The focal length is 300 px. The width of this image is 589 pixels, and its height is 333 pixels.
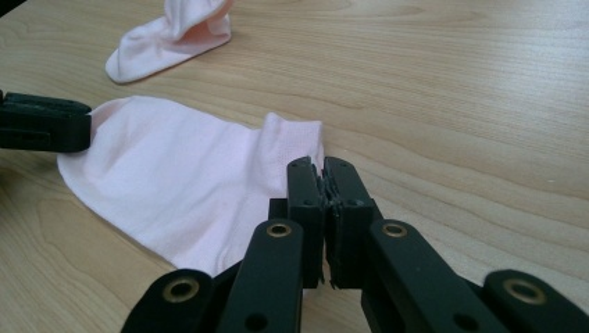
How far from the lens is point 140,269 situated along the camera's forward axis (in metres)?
0.14

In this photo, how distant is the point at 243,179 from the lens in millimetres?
142

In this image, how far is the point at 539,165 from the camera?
0.411 feet

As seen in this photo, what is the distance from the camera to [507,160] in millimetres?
129

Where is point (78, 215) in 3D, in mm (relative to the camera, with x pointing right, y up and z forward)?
(-118, -27, 164)

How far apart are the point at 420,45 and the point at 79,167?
0.707ft

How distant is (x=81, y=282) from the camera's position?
0.462 ft

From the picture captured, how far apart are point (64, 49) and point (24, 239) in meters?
0.20

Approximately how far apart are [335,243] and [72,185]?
0.538ft

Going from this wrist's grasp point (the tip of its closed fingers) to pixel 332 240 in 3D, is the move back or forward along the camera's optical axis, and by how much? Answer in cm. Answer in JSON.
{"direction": "back", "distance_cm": 3.2}

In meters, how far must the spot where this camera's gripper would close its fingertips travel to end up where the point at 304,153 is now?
0.03

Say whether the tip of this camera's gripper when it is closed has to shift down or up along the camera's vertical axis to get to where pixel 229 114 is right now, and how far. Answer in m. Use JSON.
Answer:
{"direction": "up", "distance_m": 0.038}

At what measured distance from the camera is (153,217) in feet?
0.47

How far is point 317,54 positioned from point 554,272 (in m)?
0.16

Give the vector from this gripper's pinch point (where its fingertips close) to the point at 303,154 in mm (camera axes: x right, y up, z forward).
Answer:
(-5, 12, 22)

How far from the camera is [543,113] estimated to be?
5.44 inches

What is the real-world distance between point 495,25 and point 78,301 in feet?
0.86

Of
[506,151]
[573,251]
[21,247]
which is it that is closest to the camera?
[573,251]

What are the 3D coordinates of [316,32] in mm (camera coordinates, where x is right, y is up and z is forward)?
(15, 93, 211)

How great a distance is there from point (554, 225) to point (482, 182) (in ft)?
0.09

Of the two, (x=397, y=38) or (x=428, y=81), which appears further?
(x=397, y=38)

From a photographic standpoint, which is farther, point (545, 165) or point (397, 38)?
point (397, 38)

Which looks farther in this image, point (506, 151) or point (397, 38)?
point (397, 38)

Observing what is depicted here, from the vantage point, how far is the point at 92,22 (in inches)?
11.87

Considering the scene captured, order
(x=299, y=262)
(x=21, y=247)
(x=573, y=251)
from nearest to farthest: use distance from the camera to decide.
(x=299, y=262) < (x=573, y=251) < (x=21, y=247)

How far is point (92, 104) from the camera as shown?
0.22 metres

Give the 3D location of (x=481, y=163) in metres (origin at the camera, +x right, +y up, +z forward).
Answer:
(0.082, 0.001, 0.131)
